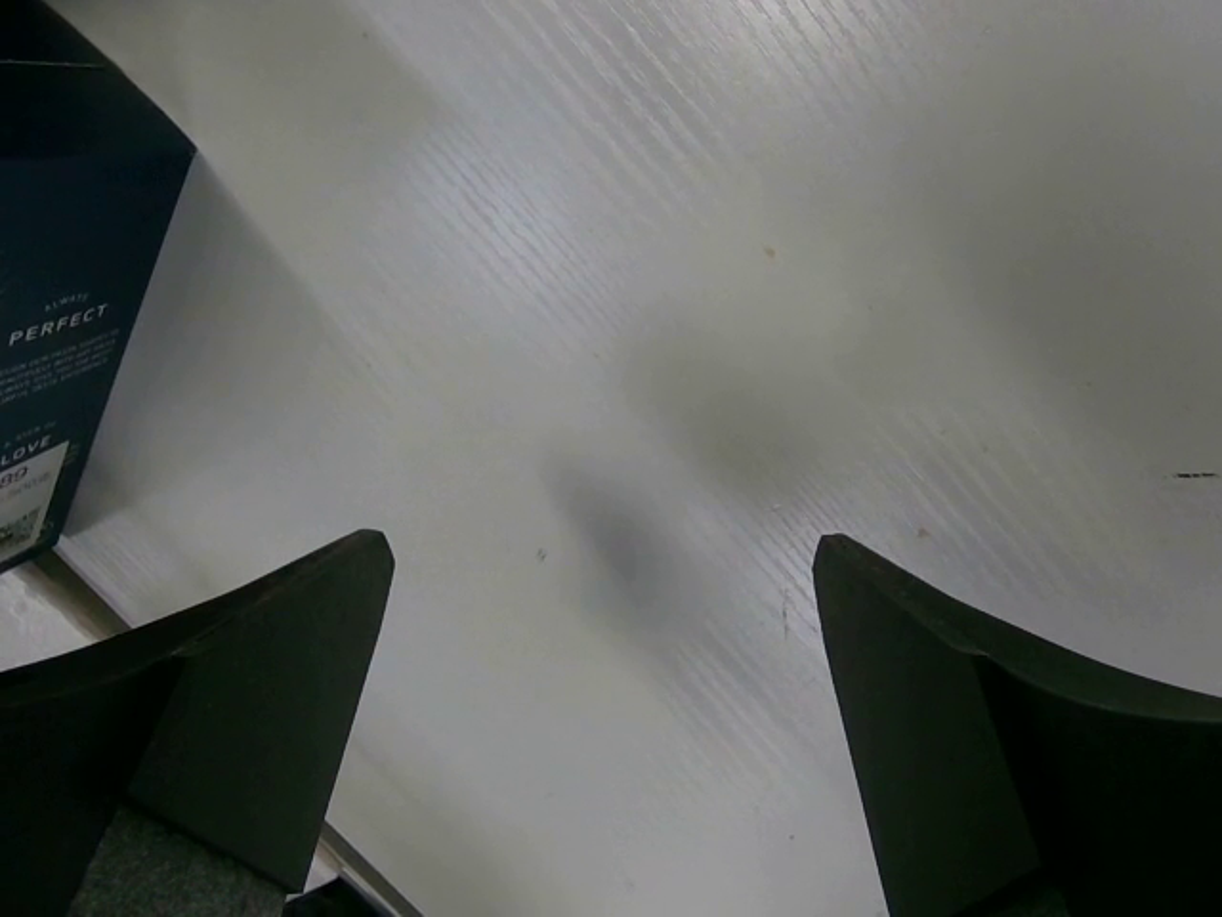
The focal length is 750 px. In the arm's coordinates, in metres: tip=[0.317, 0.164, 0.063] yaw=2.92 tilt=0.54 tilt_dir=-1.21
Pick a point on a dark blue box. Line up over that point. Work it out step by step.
Dark blue box: at (96, 163)
Going straight down, the gripper lands at: (667, 450)
Error right in the image ≈ -0.135 m
Error up in the image ≈ 0.069 m
Image right, in the arm's axes = (cos(yaw), sin(yaw)) = (cos(2.92), sin(2.92)) = (-0.976, 0.220)
Image up, in the arm's axes = (-sin(yaw), cos(yaw)) = (-0.220, -0.976)
Move = error right × image right + error up × image up = -0.135 × (-0.976, 0.220) + 0.069 × (-0.220, -0.976) = (0.117, -0.097) m
Target = tip + move = (0.317, 0.164) + (0.117, -0.097) = (0.434, 0.067) m
Length of the move = √(0.117² + (-0.097)²) = 0.152 m
Lined up to begin with (within 0.02 m)? 0.152 ≥ 0.02, so no
